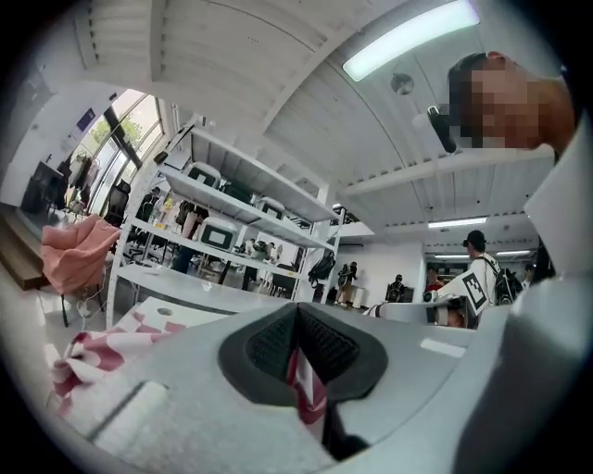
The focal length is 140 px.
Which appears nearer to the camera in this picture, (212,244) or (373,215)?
(212,244)

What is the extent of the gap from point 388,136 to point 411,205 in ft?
6.000

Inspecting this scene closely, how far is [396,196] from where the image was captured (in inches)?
98.34

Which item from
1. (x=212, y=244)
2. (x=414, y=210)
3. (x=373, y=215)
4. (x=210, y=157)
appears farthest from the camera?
(x=373, y=215)

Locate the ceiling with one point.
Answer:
(232, 66)

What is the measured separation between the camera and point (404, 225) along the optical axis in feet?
11.018

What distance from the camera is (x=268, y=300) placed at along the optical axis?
1.570 metres

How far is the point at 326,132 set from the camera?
5.672ft

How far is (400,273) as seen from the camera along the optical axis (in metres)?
3.954

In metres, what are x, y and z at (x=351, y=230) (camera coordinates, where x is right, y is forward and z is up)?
(2.048, 4.924, 0.175)

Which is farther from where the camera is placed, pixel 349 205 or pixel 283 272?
pixel 349 205

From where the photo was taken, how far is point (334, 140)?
1.817 m

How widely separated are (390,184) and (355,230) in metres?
2.914

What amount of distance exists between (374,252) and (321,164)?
4.056 m

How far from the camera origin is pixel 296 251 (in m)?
4.518

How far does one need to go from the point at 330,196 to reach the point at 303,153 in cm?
90.4

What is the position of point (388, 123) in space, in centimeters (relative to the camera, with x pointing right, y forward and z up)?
(115.2, 126.9, 138.3)

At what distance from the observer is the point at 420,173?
1.579m
